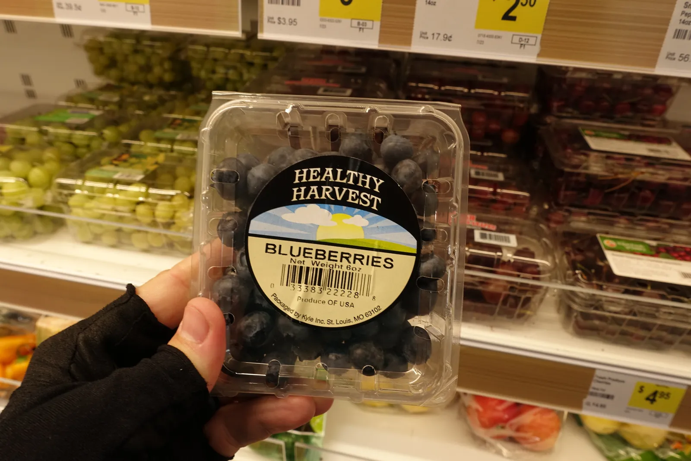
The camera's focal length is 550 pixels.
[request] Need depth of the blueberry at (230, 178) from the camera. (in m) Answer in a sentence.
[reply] The blueberry at (230, 178) appears at a camera distance of 0.246 metres.
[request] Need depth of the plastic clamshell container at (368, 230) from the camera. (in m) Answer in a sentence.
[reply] The plastic clamshell container at (368, 230) appears at a camera distance of 0.244 metres.
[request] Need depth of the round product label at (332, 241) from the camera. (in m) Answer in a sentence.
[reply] The round product label at (332, 241) appears at a camera distance of 0.243 metres.
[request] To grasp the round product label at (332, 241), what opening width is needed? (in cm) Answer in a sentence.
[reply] For the round product label at (332, 241), the width is 7.6 centimetres.
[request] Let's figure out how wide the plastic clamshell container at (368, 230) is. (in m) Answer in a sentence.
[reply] The plastic clamshell container at (368, 230) is roughly 0.124 metres across.
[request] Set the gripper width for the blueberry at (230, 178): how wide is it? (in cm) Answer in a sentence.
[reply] A gripper closing on the blueberry at (230, 178) needs an opening of about 1.6 centimetres.
